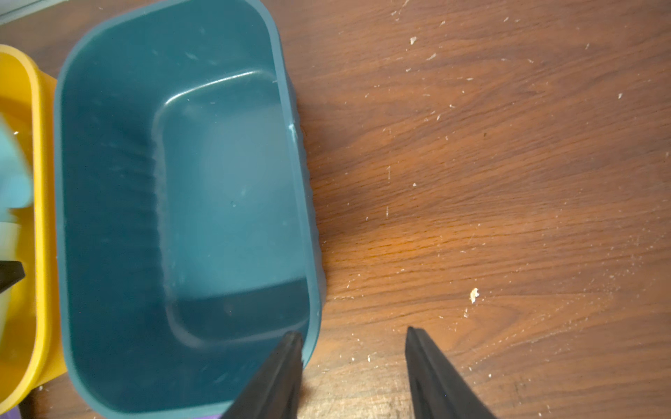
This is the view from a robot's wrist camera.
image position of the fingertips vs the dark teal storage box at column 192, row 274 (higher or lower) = Lower.
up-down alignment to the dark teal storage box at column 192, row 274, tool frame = Down by 5 cm.
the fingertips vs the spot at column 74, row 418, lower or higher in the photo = Higher.
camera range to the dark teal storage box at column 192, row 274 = 20 cm.
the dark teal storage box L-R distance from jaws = Left by 13 cm.
